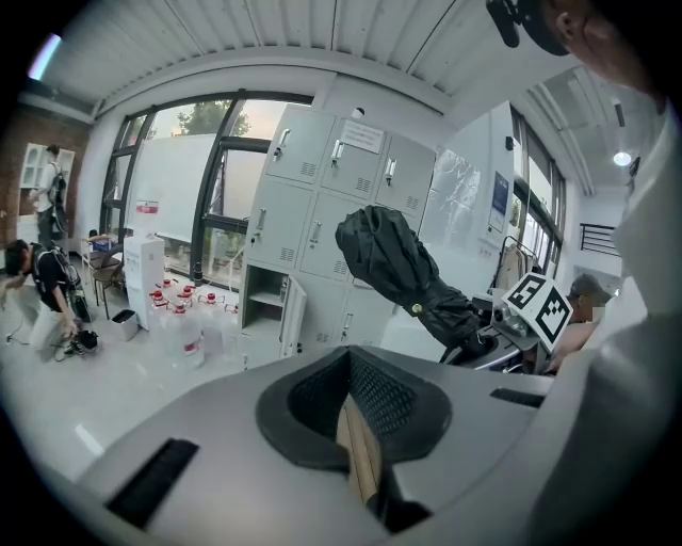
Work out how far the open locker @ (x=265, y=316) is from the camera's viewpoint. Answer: 112.2 cm
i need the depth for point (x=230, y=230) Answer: 147.7 cm
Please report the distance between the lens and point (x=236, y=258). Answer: 158.7 cm
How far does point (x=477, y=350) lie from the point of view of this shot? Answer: 17.5 cm
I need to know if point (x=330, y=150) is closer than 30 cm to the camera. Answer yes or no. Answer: no
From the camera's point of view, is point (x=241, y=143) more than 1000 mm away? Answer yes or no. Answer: yes
